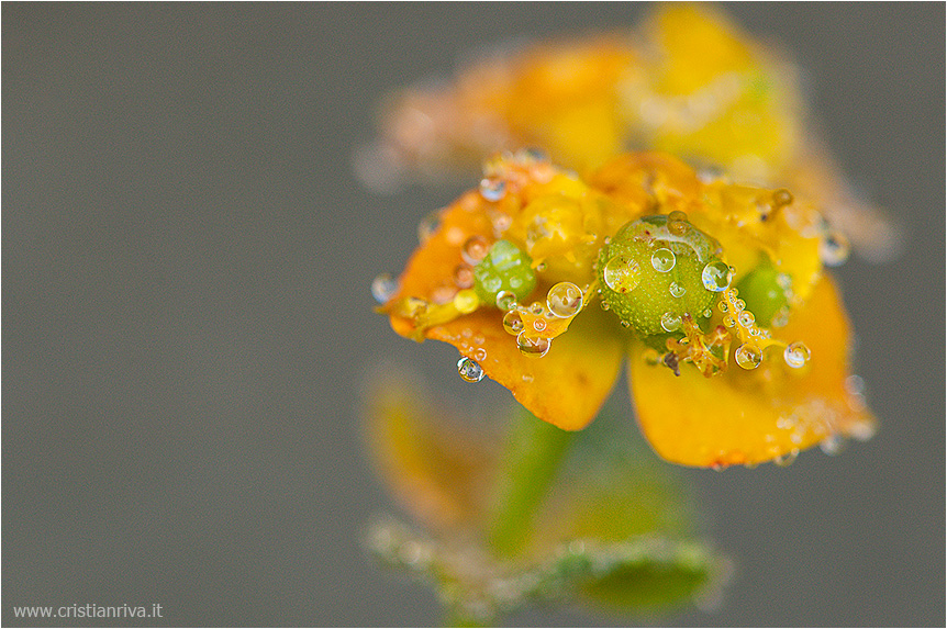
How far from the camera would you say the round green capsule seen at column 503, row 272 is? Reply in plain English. The distance from the camera to the round green capsule seen at column 503, row 272 is 3.2cm.
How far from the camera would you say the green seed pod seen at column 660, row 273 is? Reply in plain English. The distance from the camera to the green seed pod seen at column 660, row 273 is 3.1cm.
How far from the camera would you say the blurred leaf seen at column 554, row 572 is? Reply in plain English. The distance from the camera to the blurred leaf seen at column 554, row 572 is 3.7cm.
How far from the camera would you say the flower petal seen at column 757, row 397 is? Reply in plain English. The distance from the camera to the flower petal seen at column 757, row 397 is 3.4cm.
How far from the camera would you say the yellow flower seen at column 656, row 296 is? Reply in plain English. The distance from the camera to the yellow flower seen at column 656, row 296 is 3.2cm.
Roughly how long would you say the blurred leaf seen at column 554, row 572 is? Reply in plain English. Lengthwise, the blurred leaf seen at column 554, row 572 comes in at around 1.1cm.
